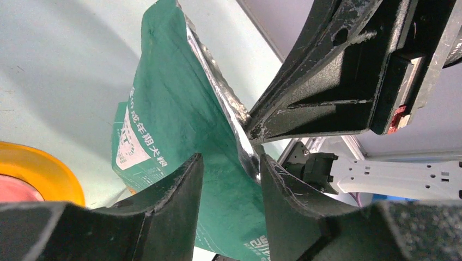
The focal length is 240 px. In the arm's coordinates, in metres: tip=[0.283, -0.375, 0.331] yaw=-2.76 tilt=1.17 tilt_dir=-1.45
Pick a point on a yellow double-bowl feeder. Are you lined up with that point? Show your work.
Yellow double-bowl feeder: at (37, 179)
Spot straight below the gripper: (219, 160)
Error right in the image: about -0.134 m
Error up in the image: about -0.011 m
Image right, in the arm's axes = (cos(yaw), sin(yaw)) = (cos(-2.76), sin(-2.76)) = (-0.928, -0.372)
Image up, in the arm's axes = (-sin(yaw), cos(yaw)) = (0.372, -0.928)
Move = error right * image right + error up * image up = -0.134 * (-0.928, -0.372) + (-0.011) * (0.372, -0.928) = (0.120, 0.060) m
Goal = tip + move = (0.283, -0.375) + (0.120, 0.060) = (0.403, -0.315) m
Length of the move = sqrt(0.120^2 + 0.060^2) = 0.134 m
Lined up (within 0.02 m)? 0.134 >= 0.02, so no
